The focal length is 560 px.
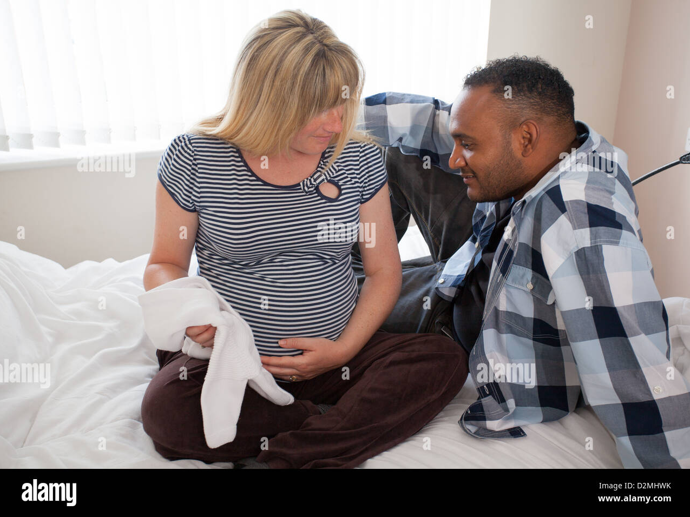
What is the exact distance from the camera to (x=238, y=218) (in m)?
1.07

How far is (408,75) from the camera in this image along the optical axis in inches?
104

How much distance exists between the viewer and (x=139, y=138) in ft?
6.97

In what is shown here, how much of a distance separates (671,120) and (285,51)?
182 centimetres

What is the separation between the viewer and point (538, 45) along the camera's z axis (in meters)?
2.65

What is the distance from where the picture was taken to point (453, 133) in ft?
3.91

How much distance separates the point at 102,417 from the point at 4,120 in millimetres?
1262

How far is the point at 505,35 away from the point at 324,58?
78.3 inches

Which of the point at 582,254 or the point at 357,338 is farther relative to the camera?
the point at 357,338

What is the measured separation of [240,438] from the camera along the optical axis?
97cm

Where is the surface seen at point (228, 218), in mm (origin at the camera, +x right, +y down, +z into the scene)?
(-222, -75, 1068)

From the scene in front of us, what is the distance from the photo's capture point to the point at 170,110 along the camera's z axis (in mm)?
2136

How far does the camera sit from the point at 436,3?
261 centimetres

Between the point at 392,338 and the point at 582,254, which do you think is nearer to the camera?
the point at 582,254

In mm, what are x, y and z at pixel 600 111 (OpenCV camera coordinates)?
(1179, -679, 2587)

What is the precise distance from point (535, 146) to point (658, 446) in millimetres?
579

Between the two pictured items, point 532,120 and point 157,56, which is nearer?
point 532,120

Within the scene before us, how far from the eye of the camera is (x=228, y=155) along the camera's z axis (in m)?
1.09

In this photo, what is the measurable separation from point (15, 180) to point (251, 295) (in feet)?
4.15

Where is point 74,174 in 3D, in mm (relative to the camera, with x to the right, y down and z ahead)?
(-960, -297, 1998)

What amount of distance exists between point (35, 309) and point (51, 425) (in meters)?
0.40

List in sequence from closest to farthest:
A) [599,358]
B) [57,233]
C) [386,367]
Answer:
1. [599,358]
2. [386,367]
3. [57,233]

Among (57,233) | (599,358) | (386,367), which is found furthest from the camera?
(57,233)
